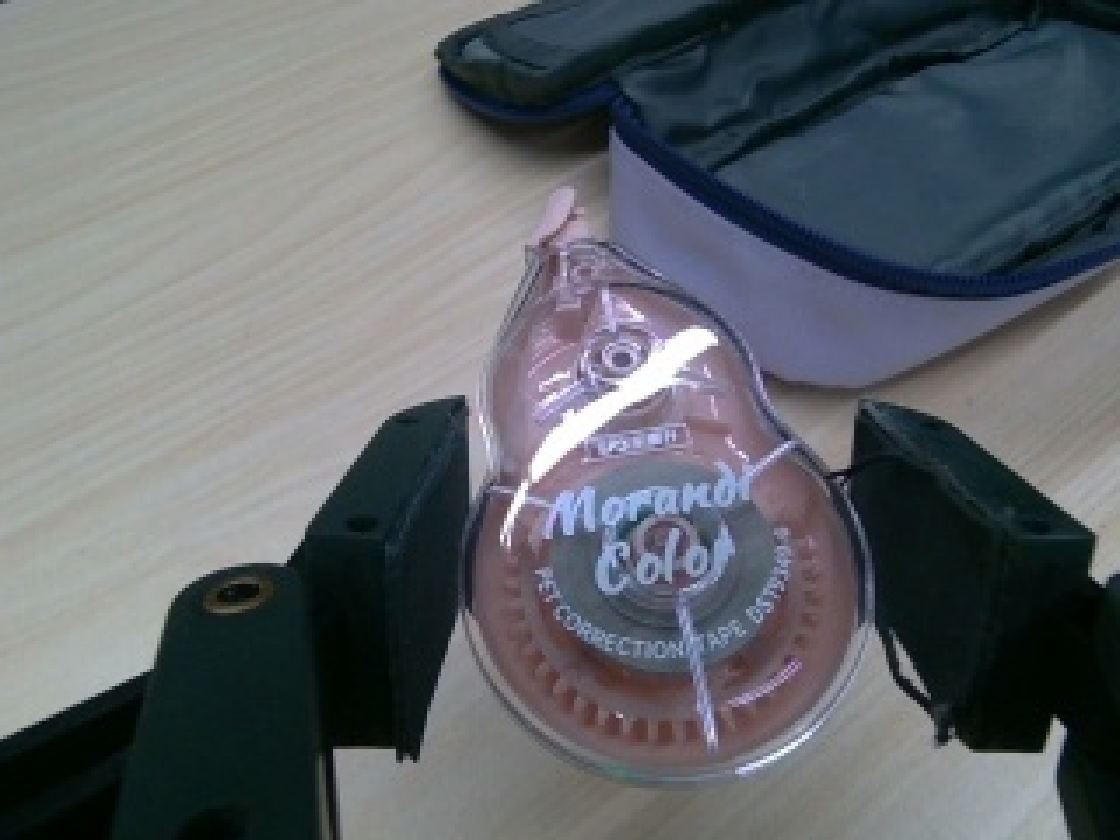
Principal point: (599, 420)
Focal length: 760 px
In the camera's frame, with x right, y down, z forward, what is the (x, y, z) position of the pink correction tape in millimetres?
[8, 18, 87]

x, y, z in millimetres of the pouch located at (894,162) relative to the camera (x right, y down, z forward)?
[97, -84, 248]

